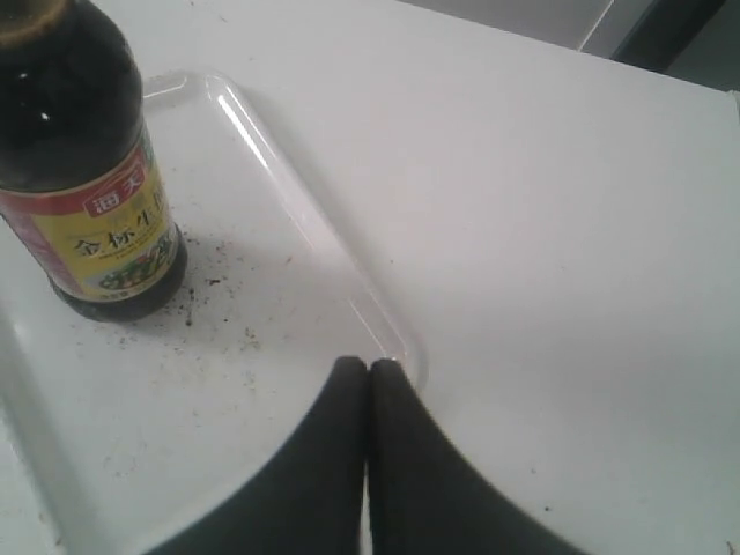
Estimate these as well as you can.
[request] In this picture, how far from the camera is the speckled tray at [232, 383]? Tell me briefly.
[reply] Estimated at 30.1 cm.
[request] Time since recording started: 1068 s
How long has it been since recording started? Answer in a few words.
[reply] 1068 s
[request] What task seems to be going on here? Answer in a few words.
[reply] Perhaps picking up or placing a bottle
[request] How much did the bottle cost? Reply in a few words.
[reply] Can't tell from the photo.
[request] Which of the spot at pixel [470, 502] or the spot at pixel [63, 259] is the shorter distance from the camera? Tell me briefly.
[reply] The spot at pixel [470, 502] is in front.
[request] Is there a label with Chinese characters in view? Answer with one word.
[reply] Yes
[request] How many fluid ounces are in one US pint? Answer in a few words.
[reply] 16 fluid ounces
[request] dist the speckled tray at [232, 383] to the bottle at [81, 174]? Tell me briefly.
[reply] It comes to 14.9 cm.
